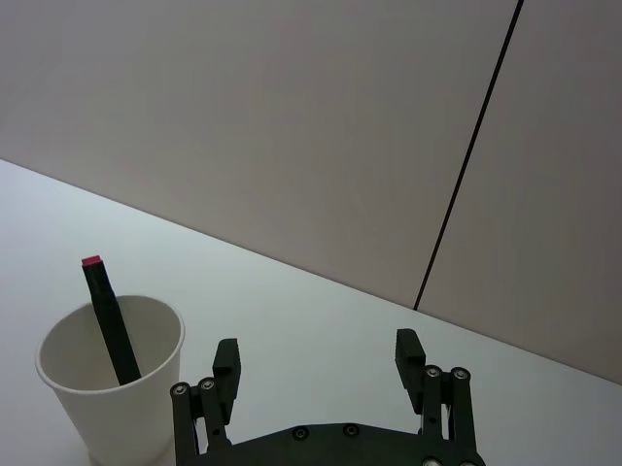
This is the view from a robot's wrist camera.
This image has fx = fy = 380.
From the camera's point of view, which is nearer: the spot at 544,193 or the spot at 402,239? The spot at 544,193.
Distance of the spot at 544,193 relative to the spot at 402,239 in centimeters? 15.4 cm.
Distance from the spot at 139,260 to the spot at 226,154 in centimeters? 18.6 cm.
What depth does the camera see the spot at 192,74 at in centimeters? 47.6 cm.
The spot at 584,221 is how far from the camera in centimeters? 36.2 cm.
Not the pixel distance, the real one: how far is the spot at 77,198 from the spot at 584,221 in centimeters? 69.5 cm.
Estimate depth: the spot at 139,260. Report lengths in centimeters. 51.8 cm.
